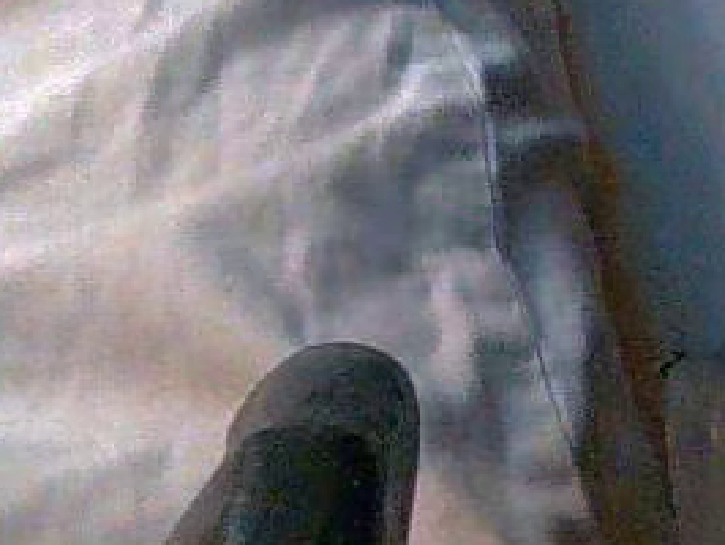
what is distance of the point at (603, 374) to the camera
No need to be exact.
Roughly 0.20 m

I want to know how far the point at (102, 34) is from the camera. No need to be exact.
Roughly 0.27 m

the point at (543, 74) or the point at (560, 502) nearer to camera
The point at (560, 502)

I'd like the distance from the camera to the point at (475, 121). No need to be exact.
Roughly 0.23 m

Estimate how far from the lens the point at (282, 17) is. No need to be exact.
Roughly 0.25 m

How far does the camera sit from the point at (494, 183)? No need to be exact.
Roughly 0.22 m

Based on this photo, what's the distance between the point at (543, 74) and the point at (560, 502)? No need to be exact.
Roughly 0.14 m

